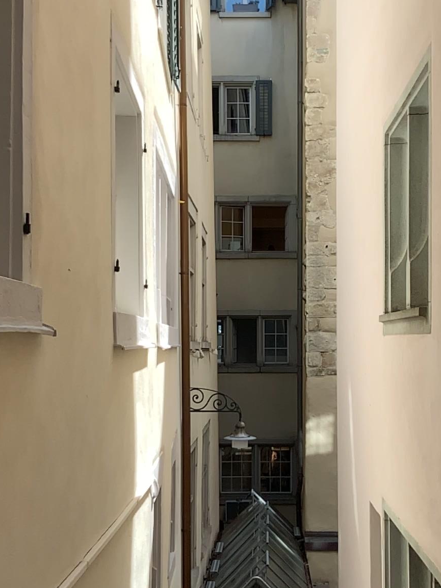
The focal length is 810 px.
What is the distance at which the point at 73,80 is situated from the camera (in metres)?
3.16

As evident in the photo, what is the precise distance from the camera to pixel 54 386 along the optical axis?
2.91 meters

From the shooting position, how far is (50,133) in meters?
2.93

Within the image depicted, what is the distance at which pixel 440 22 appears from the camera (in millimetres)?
3795

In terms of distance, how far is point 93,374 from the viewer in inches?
135

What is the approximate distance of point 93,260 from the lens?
3.39 metres

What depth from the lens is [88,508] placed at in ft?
11.2
